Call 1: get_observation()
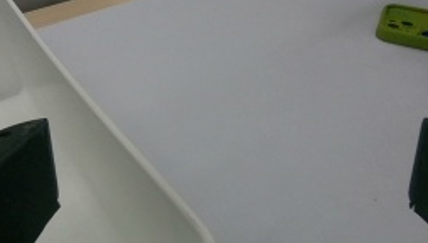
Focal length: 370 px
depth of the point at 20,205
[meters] 0.074
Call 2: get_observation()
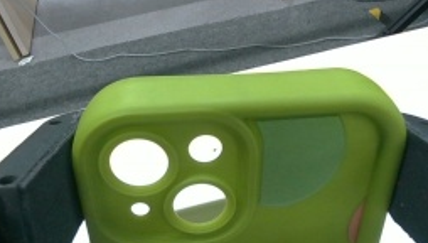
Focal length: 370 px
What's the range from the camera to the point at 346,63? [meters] 0.343
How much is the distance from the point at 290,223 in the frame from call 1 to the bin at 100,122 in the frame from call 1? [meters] 0.128
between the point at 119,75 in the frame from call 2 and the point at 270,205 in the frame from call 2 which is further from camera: point at 119,75 in the frame from call 2
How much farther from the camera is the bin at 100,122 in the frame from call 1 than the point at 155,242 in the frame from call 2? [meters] 0.071
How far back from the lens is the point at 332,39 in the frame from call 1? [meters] 0.387
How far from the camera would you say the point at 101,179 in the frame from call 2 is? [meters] 0.074
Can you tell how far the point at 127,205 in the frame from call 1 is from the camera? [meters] 0.170
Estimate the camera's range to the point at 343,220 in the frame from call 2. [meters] 0.083
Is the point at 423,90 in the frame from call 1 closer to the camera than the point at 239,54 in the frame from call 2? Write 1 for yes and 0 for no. 1
